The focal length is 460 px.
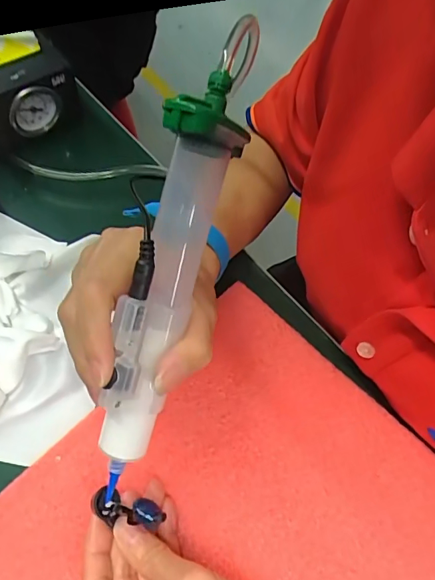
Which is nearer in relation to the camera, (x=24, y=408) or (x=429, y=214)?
(x=429, y=214)

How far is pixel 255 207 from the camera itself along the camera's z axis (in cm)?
35.4

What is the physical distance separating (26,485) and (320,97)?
0.31 m

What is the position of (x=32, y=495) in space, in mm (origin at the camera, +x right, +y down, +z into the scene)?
(-109, 122, 271)

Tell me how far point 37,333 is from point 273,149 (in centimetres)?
23.4

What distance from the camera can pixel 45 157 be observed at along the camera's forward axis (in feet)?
1.36

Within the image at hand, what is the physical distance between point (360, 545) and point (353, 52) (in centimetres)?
28.1

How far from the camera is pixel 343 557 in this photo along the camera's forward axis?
272 millimetres

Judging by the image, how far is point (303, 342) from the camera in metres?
0.33

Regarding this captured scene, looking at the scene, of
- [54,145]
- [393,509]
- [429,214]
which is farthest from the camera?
[54,145]

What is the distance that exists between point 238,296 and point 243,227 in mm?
52

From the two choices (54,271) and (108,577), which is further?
(54,271)

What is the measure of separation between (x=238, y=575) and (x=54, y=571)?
103mm

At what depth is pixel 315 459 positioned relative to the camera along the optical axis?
29.3 cm

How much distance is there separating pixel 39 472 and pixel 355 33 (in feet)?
1.00

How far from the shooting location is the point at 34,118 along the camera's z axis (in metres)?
0.39

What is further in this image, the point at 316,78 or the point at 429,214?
the point at 316,78

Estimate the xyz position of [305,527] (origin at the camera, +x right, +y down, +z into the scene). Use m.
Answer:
(0.053, 0.143, 0.276)

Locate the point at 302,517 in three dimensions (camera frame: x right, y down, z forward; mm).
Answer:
(51, 138, 278)

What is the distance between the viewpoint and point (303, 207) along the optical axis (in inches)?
13.60

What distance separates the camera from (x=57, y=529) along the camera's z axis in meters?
0.27

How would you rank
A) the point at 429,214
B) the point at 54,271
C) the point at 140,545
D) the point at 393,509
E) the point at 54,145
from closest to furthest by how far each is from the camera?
the point at 429,214
the point at 140,545
the point at 393,509
the point at 54,271
the point at 54,145

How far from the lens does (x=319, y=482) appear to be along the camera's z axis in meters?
0.29
